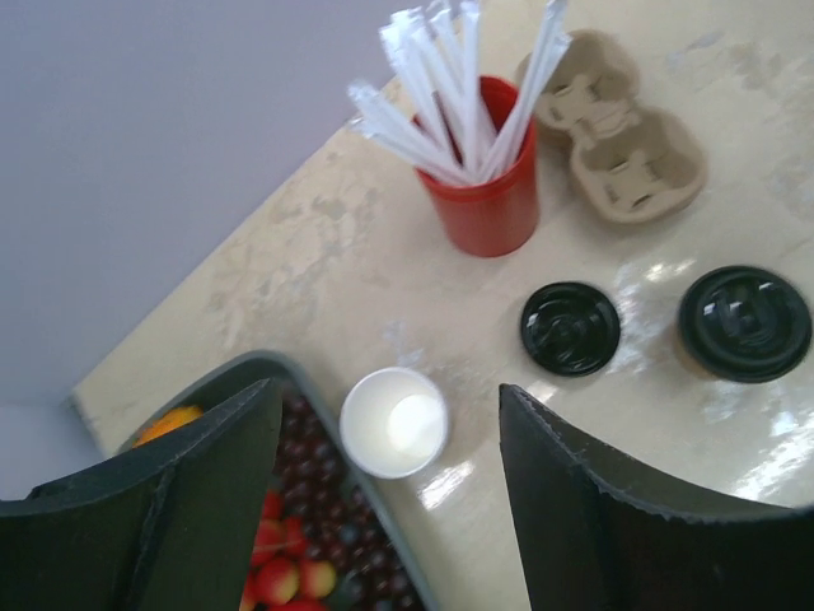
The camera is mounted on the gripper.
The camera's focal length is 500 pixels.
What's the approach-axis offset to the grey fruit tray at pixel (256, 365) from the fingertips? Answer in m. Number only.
0.218
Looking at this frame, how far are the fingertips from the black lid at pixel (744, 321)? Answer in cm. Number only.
32.3
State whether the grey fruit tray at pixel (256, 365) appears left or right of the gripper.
left
